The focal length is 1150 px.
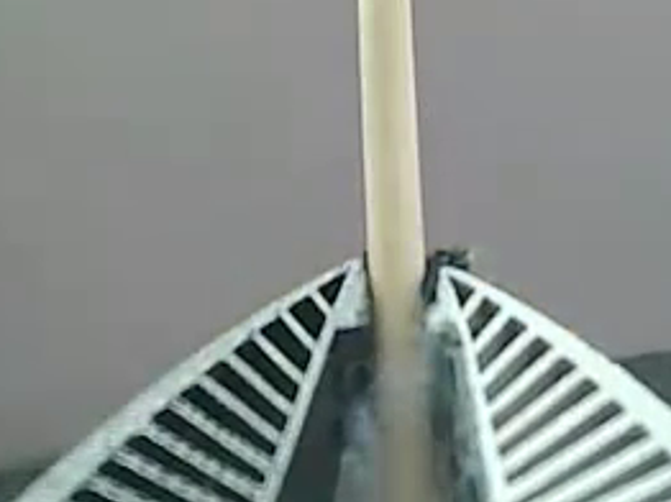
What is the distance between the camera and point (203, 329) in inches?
17.28

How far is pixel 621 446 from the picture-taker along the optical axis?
0.098 metres

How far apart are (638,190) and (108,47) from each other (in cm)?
20.4

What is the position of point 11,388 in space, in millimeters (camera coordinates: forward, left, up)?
(439, 117, -49)

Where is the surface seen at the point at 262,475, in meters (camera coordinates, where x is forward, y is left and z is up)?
(0.102, 0.006, -0.019)

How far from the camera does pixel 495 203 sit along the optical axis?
1.407 feet

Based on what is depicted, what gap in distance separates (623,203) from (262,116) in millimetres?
145

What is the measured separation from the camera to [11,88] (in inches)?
14.78

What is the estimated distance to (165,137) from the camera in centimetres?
39.3

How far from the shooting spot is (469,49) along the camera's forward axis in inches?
15.43

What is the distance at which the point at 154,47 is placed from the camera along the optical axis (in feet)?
1.229

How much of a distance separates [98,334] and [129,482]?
13.37 inches

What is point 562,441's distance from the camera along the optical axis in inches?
3.94

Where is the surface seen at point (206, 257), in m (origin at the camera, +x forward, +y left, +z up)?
(0.422, 0.046, -0.002)

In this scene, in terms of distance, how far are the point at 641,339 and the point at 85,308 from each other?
22.2 cm

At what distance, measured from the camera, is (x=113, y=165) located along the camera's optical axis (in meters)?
0.396

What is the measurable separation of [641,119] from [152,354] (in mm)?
201
